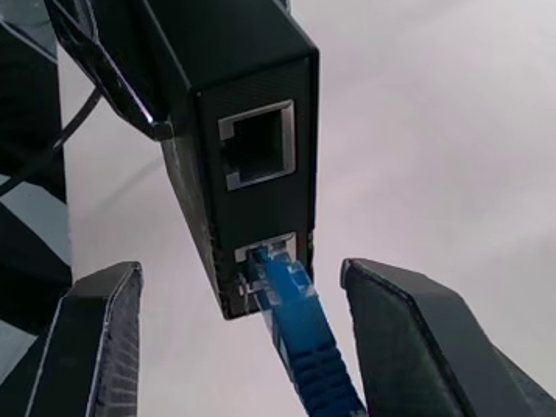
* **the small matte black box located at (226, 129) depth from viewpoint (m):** 0.08
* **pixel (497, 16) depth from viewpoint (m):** 0.26
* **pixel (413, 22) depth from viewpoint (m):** 0.28
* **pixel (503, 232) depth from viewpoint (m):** 0.21
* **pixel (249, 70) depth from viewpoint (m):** 0.08
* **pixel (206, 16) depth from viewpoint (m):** 0.09
